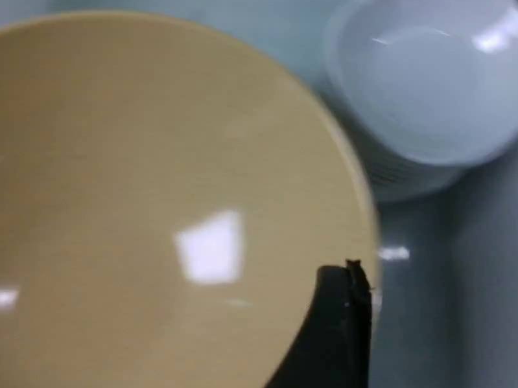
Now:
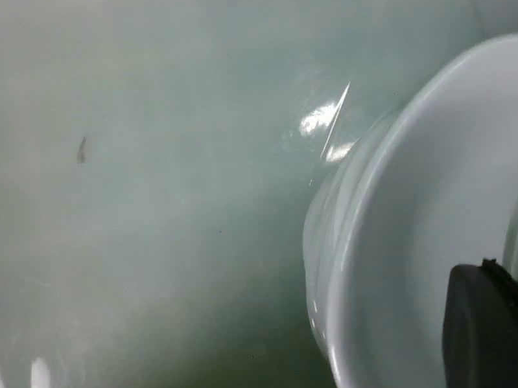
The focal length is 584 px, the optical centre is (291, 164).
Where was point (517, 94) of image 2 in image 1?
out of view
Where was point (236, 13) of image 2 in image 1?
out of view
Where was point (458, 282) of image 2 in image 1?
on the gripper
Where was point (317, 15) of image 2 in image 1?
out of view
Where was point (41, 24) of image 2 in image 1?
out of view
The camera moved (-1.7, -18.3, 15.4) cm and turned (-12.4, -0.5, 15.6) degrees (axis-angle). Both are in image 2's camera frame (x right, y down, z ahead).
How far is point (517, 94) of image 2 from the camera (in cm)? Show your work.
Same point in image 1: out of view, so can't triangulate
Depth by eye ≈ 15.9 cm
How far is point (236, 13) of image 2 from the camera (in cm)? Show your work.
Same point in image 1: out of view, so can't triangulate
Depth by eye ≈ 30.5 cm
